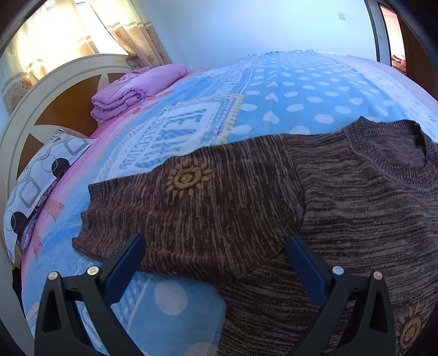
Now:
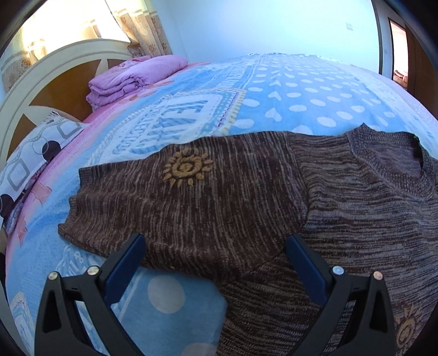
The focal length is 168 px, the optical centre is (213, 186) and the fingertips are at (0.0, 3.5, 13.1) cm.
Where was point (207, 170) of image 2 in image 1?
[207, 180]
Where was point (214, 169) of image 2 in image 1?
[213, 178]
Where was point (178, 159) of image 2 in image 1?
[179, 171]
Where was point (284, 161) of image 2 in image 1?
[281, 164]
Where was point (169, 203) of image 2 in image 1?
[172, 214]
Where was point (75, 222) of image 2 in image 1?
[87, 235]
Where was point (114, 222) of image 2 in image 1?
[123, 233]
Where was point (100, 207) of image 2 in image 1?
[110, 221]
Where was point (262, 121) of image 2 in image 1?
[259, 126]
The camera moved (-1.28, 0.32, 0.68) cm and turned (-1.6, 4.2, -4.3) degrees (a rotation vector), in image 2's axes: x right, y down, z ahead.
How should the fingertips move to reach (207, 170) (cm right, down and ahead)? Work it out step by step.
In image 1: (207, 180)
Lens distortion: small
Corrected for the turn = (207, 180) rotated by (1.6, -4.2, 4.3) degrees = (195, 174)
Parallax in x = 195 - 207 = -12 px
Pixels from centre = 195 - 213 = -18 px
Depth = (focal length * move right - pixels from centre * move ahead) / parallax = (168 * (-1.28) - (-18) * 0.68) / (-12) = (-215.04 - (-12.24)) / (-12) = -202.8 / (-12) = 16.9 cm
Right of the camera = (x - centre x) * depth / focal length = (207 - 213) * 16.9 / 168 = -0.6 cm
Down from the camera = (y - centre y) * depth / focal length = (170 - 186) * 16.9 / 168 = -1.6 cm
From the fingertips = (right, down, depth) - fingertips = (-0.6, -1.6, 16.9) - (0.0, 3.5, 13.1) = (-0.6, -5.1, 3.8) cm
Between the fingers? no
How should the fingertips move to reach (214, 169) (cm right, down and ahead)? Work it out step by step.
In image 1: (213, 178)
Lens distortion: small
Corrected for the turn = (213, 178) rotated by (1.6, -4.2, 4.3) degrees = (201, 173)
Parallax in x = 201 - 214 = -13 px
Pixels from centre = 201 - 213 = -12 px
Depth = (focal length * move right - pixels from centre * move ahead) / parallax = (168 * (-1.28) - (-12) * 0.68) / (-13) = (-215.04 - (-8.16)) / (-13) = -206.88 / (-13) = 15.9 cm
Right of the camera = (x - centre x) * depth / focal length = (214 - 213) * 15.9 / 168 = 0.1 cm
Down from the camera = (y - centre y) * depth / focal length = (169 - 186) * 15.9 / 168 = -1.6 cm
From the fingertips = (right, down, depth) - fingertips = (0.1, -1.6, 15.9) - (0.0, 3.5, 13.1) = (0.1, -5.1, 2.8) cm
Between the fingers? no
